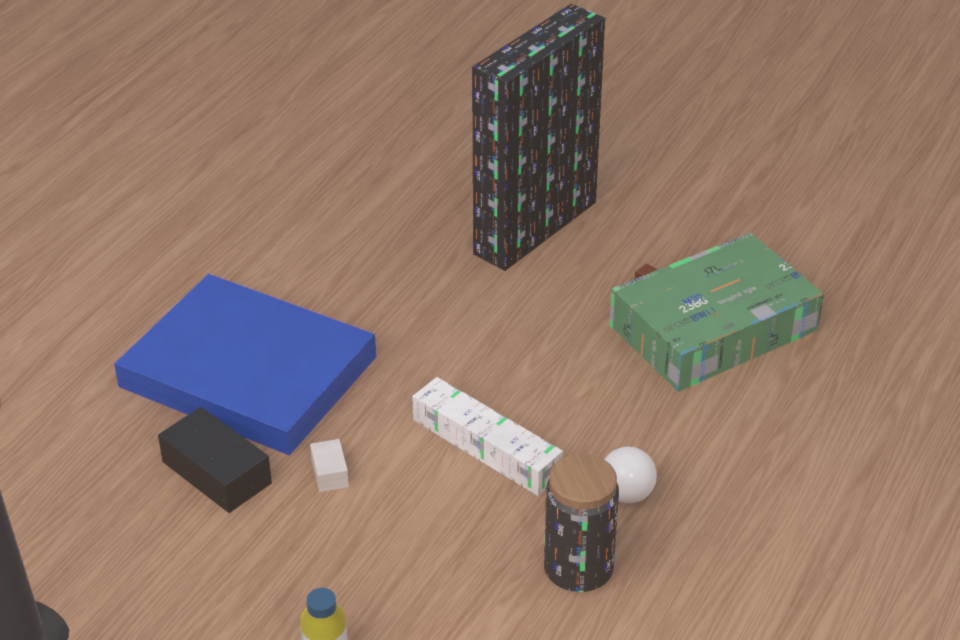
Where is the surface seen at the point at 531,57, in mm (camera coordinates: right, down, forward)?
(64, -328, 2168)

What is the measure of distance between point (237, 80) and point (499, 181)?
62.9cm

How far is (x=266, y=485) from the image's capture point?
2.017 meters

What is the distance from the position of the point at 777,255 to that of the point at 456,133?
22.16 inches

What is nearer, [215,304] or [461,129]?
[215,304]

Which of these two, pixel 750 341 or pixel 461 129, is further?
pixel 461 129

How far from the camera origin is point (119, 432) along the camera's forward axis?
6.857 ft

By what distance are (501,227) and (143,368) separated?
0.501 m

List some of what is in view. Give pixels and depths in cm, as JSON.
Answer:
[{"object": "block", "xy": [329, 465], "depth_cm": 200.9}]

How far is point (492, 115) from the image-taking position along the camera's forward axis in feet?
7.138

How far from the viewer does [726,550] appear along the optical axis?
1.944 m

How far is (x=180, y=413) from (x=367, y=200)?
47.9cm

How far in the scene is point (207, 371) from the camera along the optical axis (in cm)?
211.2

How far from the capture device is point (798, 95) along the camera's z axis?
2.642 meters

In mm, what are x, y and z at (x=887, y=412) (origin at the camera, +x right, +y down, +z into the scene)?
(496, 113, 2113)

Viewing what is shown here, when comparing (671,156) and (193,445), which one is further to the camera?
(671,156)

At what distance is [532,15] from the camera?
2.823 metres

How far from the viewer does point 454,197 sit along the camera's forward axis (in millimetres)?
2448
